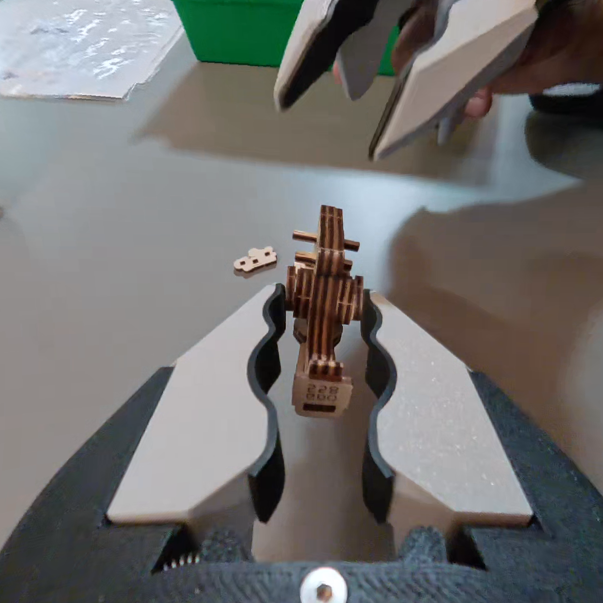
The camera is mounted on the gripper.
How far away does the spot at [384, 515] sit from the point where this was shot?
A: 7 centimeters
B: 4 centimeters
A
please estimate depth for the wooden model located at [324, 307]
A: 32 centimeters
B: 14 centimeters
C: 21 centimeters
B
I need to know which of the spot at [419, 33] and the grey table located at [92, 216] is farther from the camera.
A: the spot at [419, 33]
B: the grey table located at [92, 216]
B
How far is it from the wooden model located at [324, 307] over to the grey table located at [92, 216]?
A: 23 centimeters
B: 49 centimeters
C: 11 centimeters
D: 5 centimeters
A
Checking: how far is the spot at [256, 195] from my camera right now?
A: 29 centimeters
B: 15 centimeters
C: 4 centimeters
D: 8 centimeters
A
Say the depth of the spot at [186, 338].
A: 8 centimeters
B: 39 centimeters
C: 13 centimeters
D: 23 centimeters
D
